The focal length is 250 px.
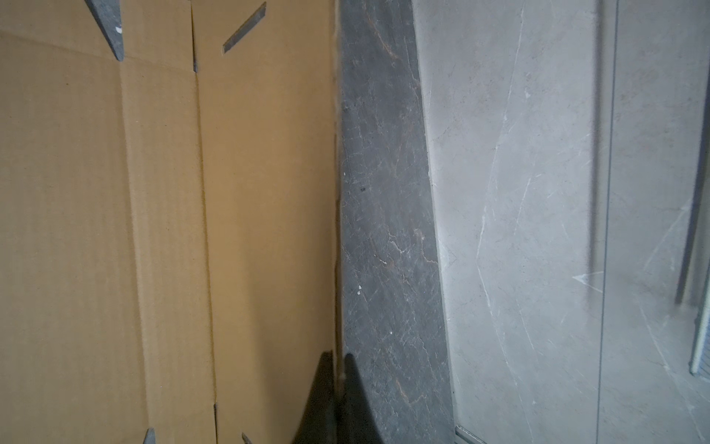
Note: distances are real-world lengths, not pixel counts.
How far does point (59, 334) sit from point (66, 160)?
108 mm

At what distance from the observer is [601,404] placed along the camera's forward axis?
386 millimetres

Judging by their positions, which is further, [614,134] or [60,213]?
[614,134]

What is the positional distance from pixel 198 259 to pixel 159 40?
16.3cm

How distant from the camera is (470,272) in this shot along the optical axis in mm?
483

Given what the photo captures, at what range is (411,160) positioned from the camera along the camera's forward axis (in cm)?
41.1

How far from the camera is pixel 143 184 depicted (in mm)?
189

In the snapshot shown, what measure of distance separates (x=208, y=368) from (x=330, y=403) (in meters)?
0.21

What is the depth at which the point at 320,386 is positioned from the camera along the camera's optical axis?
7.4 centimetres

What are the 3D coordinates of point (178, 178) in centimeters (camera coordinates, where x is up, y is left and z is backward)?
(3.4, 13.2, -20.4)

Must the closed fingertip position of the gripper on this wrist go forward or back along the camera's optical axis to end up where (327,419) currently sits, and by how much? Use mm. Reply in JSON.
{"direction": "back", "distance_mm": 32}

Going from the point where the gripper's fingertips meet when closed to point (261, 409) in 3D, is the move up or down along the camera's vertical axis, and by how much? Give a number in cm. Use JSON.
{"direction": "down", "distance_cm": 6.3}

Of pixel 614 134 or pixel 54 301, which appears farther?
pixel 614 134

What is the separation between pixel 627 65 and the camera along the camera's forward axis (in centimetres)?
27.9

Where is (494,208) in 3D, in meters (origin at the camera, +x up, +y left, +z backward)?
(0.022, -0.261, -0.420)

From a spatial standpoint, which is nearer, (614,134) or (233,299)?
(233,299)

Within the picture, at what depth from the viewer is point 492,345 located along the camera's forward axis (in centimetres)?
49.2

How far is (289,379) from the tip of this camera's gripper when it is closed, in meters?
0.05

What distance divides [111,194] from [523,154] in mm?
483

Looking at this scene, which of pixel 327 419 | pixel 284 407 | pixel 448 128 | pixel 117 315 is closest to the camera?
pixel 327 419

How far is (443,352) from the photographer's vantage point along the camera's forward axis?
0.52 metres

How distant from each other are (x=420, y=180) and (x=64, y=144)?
1.365 ft

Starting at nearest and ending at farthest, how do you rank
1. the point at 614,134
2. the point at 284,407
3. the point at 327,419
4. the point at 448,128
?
1. the point at 327,419
2. the point at 284,407
3. the point at 614,134
4. the point at 448,128

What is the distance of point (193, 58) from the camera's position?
0.682 ft

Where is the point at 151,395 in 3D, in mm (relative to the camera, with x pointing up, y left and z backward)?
(-130, 151, -200)

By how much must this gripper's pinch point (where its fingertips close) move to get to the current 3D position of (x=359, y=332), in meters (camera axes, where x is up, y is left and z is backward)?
(-0.095, -0.028, -0.259)

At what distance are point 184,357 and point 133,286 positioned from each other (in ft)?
0.23
